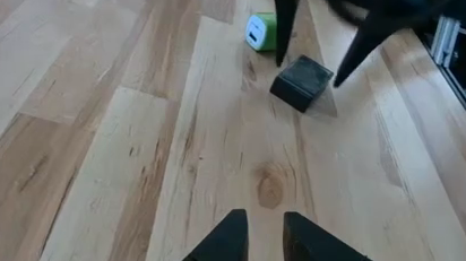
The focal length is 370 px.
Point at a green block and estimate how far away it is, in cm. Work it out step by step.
Pixel: (260, 31)
Edge pixels: (260, 12), (260, 51)
Span in the image = 51 - 12 = 39 px
Physical span ≈ 3.3 cm
Distance from the camera = focal length × physical span / span in the image = 370 × 3.3 / 39 = 31.3 cm
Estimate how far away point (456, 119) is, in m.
0.395
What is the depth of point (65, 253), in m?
0.163
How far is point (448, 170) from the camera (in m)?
0.320
